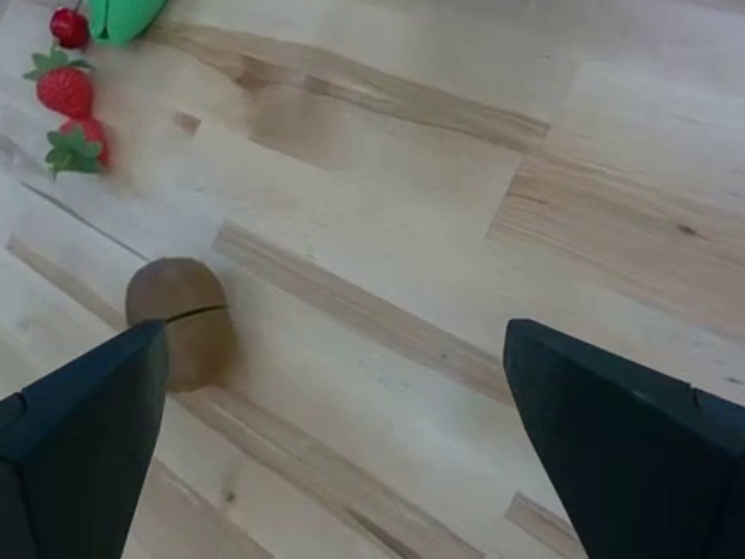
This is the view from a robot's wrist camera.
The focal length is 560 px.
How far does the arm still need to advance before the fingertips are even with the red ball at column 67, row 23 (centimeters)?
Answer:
Looks like 29.2 centimeters.
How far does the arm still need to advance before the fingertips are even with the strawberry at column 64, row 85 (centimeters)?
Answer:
Looks like 26.0 centimeters.
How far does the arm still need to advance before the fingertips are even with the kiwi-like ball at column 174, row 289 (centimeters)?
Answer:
Looks like 14.2 centimeters.
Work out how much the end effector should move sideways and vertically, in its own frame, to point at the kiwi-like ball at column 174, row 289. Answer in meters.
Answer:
Go 0.070 meters to the left and 0.055 meters down.
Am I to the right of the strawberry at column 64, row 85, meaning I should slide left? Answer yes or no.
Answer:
Yes.
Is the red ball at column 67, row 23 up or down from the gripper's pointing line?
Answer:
For pointing at the red ball at column 67, row 23, the required vertical shift in the gripper's own frame is up.
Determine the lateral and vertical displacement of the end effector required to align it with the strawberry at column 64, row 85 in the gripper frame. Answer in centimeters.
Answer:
The sideways and vertical offset from the gripper's axis to the strawberry at column 64, row 85 is 15.7 centimeters to the left and 2.8 centimeters up.
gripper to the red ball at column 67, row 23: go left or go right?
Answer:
Left, judging by the image.
